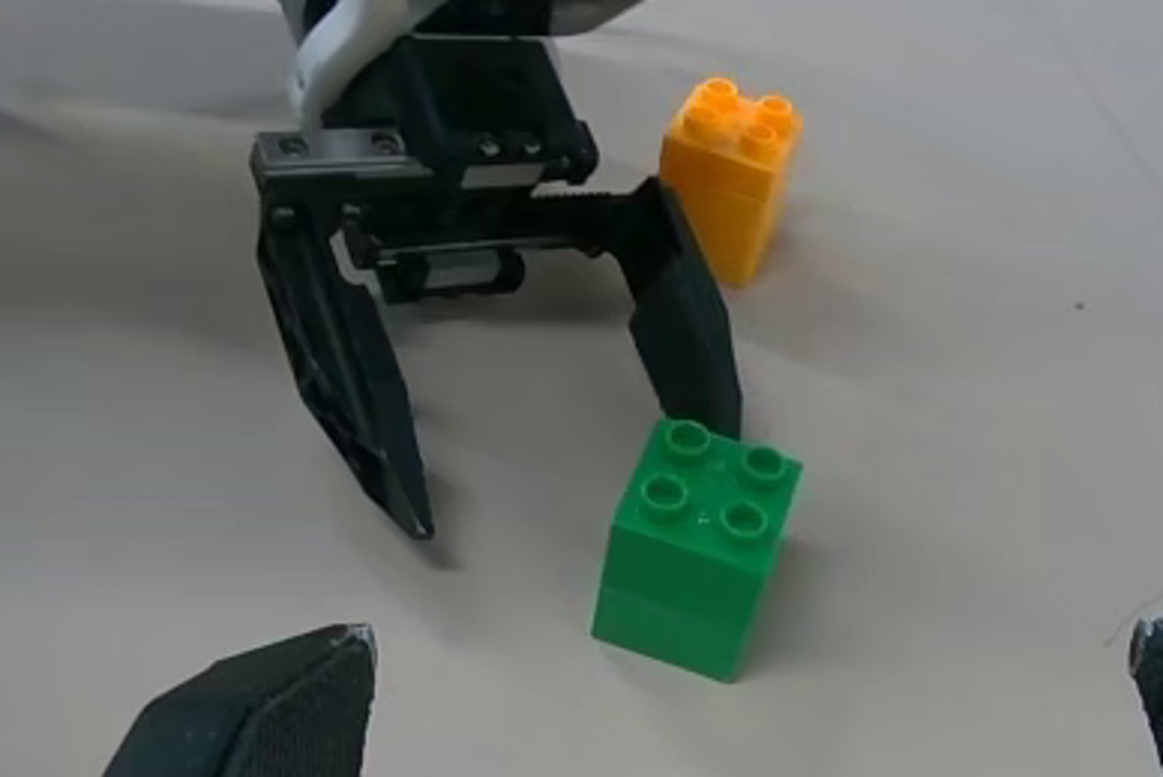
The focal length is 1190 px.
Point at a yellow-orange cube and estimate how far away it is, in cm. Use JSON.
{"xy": [732, 169], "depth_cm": 28.6}
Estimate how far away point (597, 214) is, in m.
0.272
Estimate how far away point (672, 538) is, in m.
0.208
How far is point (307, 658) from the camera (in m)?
0.089
